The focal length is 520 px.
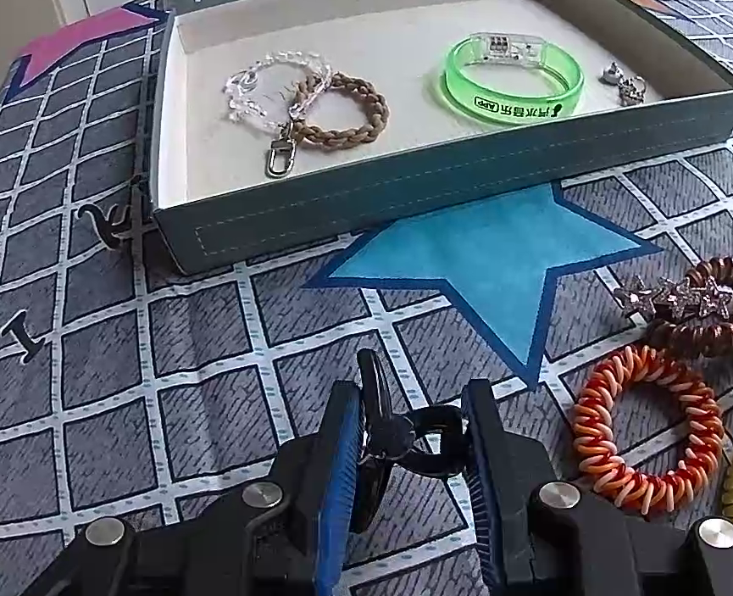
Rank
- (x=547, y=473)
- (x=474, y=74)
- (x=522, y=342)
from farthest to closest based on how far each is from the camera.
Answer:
(x=474, y=74) > (x=522, y=342) > (x=547, y=473)

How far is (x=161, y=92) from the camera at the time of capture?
0.760 ft

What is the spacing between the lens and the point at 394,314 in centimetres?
18.4

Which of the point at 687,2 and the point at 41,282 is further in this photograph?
the point at 687,2

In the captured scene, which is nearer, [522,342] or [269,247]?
[522,342]

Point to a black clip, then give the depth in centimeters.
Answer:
[399,432], 11.3 centimeters

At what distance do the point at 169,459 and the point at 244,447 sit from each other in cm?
2.6

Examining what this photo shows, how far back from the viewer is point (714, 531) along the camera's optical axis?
6.2 centimetres

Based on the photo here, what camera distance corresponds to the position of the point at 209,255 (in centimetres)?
19.6

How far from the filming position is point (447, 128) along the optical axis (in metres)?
0.242

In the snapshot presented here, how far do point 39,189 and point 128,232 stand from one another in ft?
0.295

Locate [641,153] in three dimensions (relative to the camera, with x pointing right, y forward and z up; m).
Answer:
(0.132, 0.220, 0.069)

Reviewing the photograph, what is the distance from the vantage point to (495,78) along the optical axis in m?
0.266

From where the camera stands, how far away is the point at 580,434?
0.475 feet

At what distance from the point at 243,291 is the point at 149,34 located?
295 mm

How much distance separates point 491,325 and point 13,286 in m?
0.217

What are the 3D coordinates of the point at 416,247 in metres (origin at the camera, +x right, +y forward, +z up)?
(0.019, 0.202, 0.019)

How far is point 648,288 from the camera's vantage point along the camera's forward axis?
0.166 m
